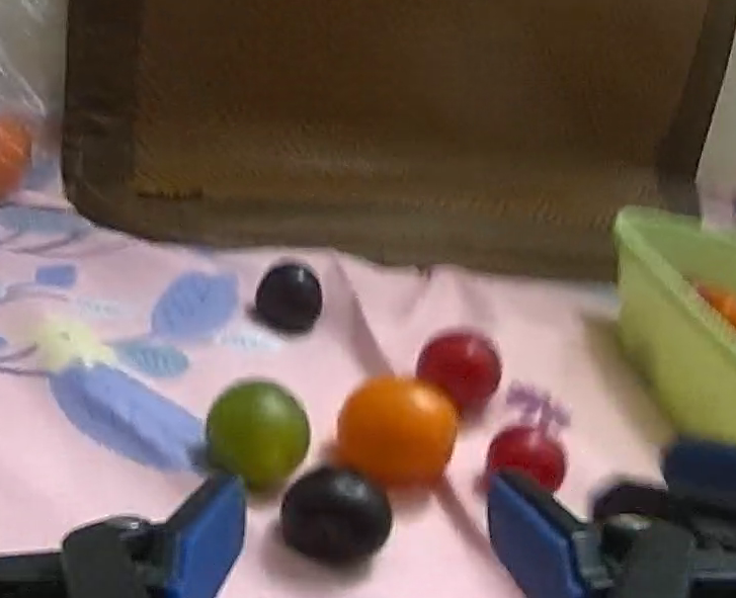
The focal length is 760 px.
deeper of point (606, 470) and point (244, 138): Point (244, 138)
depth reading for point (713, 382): 0.25 m
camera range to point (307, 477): 0.18 m
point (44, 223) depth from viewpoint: 0.30 m
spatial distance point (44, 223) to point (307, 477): 0.19 m
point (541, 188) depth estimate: 0.43 m
